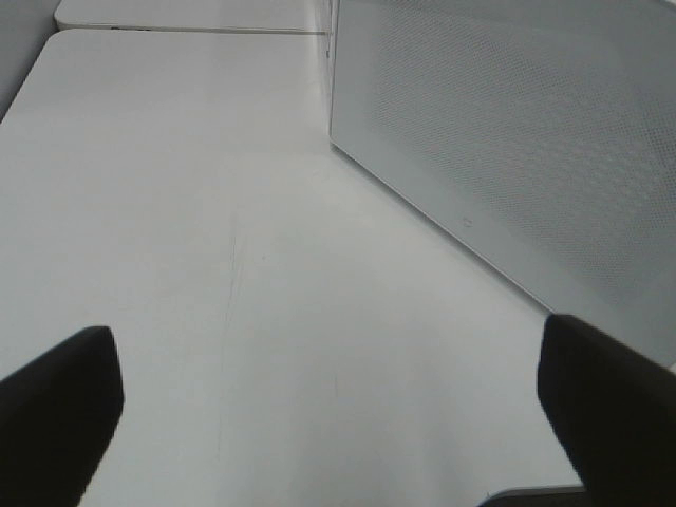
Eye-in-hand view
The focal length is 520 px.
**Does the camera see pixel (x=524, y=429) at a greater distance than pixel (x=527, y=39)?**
Yes

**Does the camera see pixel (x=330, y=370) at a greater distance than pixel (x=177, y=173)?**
No

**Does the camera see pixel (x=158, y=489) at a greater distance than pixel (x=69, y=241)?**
No

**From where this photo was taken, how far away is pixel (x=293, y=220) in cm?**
About 48.3 cm

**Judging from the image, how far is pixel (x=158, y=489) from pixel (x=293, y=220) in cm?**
About 24.0 cm

